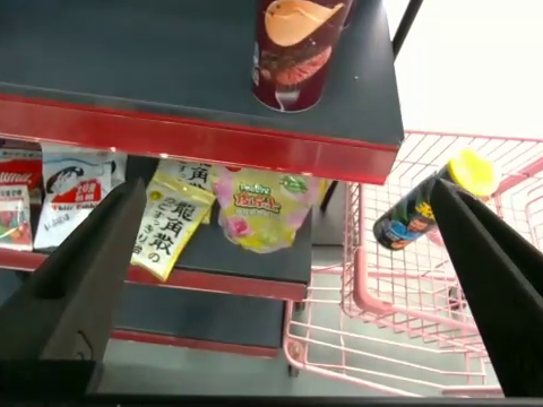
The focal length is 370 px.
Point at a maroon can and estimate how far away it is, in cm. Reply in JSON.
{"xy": [298, 23], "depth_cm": 24.7}
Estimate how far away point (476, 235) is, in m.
0.093
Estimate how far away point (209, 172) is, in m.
0.756
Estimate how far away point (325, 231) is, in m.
1.311
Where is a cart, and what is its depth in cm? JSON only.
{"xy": [398, 345], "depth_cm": 113.6}
